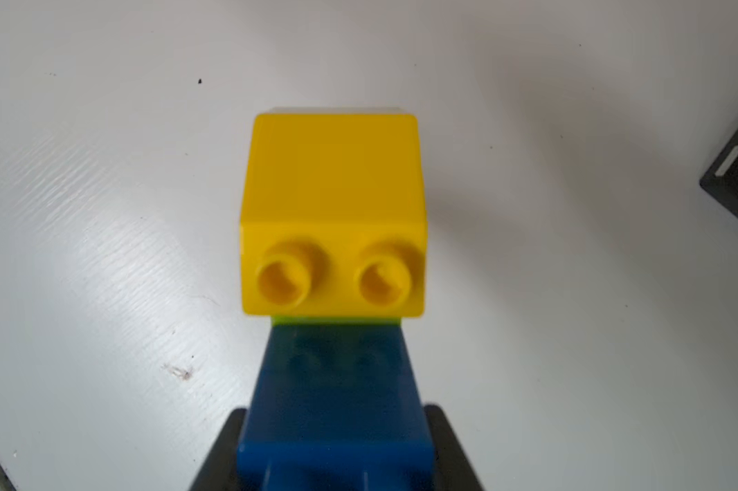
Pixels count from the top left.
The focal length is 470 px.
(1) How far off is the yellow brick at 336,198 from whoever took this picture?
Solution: Approximately 0.087 meters.
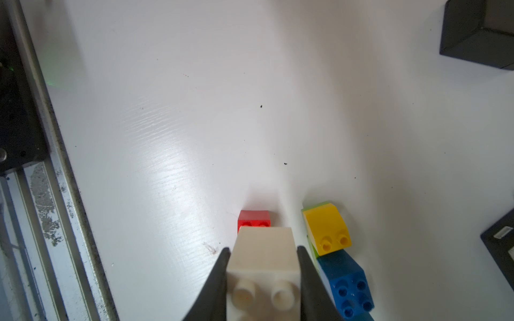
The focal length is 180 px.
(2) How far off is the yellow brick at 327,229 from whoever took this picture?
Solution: Approximately 0.167 meters.
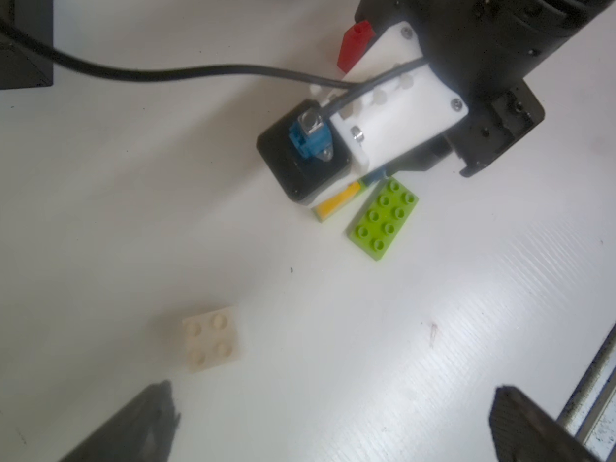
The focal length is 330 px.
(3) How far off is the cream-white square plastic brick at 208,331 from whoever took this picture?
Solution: Approximately 0.204 meters.
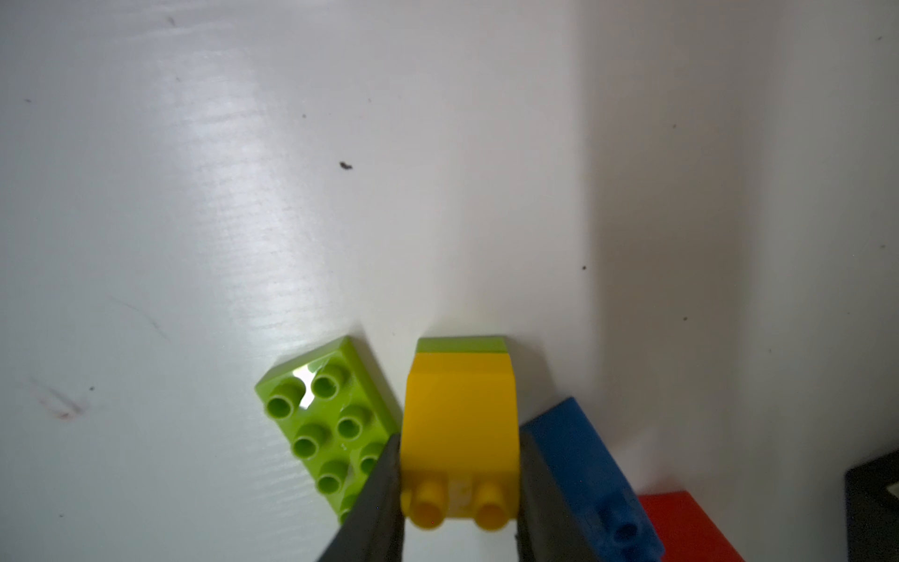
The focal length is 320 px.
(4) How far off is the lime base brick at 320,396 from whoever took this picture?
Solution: Approximately 0.100 meters.
